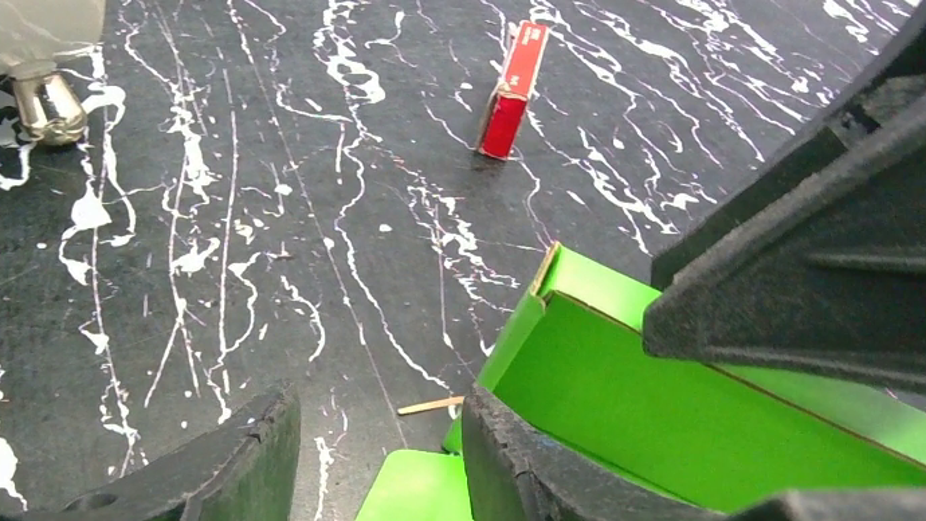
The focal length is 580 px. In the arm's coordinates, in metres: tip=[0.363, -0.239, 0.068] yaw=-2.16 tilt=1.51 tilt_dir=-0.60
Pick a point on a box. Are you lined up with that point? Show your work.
Box: at (506, 106)
Spot straight below the gripper: (353, 475)
Offset right in the picture ≈ 0.061 m
Offset up in the picture ≈ 0.170 m
Picture right, in the arm's axes = (cos(yaw), sin(yaw)) = (cos(-2.16), sin(-2.16)) = (-0.556, -0.831)
Picture up, in the arm's axes = (-sin(yaw), cos(yaw)) = (0.831, -0.556)
Move = offset right · picture right + offset up · picture up = 0.061 · (-0.556, -0.831) + 0.170 · (0.831, -0.556) = (0.107, -0.145) m
Goal = tip + move = (0.363, -0.239) + (0.107, -0.145) = (0.470, -0.384) m
Distance to move = √(0.107² + (-0.145)²) = 0.180 m
Lined up (within 0.02 m)? 0.180 ≥ 0.02, so no
